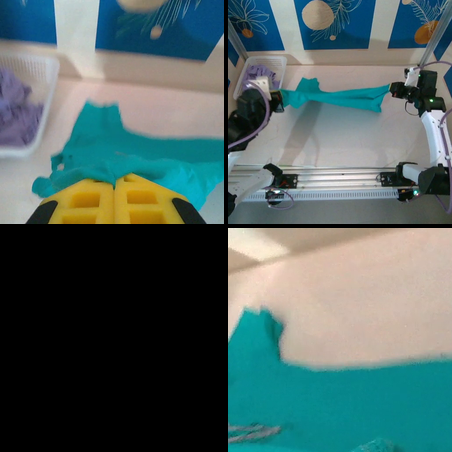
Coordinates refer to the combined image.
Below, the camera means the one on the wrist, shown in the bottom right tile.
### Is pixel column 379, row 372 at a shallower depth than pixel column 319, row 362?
yep

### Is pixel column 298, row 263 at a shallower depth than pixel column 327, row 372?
nope

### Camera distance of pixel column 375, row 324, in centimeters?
49.1 cm

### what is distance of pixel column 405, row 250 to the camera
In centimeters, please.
52.8 cm

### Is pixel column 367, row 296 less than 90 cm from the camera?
yep

